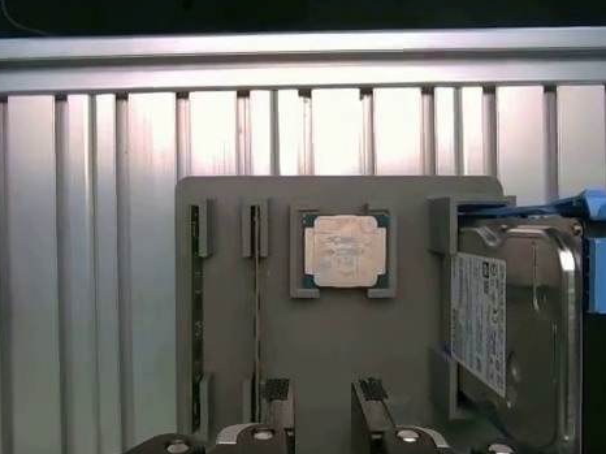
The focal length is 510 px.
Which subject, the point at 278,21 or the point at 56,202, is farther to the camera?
the point at 278,21

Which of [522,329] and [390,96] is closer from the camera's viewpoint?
[522,329]

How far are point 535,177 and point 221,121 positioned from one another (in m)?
0.205

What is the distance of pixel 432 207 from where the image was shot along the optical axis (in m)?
0.318

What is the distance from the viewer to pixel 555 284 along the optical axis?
0.190m

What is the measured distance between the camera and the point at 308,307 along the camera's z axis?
0.322 meters

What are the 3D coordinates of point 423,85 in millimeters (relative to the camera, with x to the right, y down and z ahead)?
(77, -92, 333)

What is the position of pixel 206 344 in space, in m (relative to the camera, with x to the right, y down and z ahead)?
(-0.061, 0.074, 0.320)

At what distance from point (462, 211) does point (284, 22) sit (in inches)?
37.04

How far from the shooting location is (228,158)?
0.328m

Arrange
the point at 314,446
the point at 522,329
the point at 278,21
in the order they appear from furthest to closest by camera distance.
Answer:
1. the point at 278,21
2. the point at 314,446
3. the point at 522,329

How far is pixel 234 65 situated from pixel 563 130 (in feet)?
0.712

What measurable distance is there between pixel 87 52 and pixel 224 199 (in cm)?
13.2

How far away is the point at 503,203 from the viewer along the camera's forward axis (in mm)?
287

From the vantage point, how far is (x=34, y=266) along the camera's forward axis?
1.059 ft

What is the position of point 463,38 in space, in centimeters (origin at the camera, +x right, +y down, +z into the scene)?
(10.3, -12.2, 33.3)

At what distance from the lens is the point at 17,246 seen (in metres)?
0.322

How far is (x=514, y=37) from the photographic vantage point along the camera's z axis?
13.20 inches

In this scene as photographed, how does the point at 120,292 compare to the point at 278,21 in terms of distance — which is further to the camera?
the point at 278,21

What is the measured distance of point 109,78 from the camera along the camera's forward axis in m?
0.325

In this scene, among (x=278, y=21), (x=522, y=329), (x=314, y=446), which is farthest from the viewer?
(x=278, y=21)

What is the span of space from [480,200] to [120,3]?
108.6 cm

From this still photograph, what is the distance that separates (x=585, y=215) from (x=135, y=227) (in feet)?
0.824
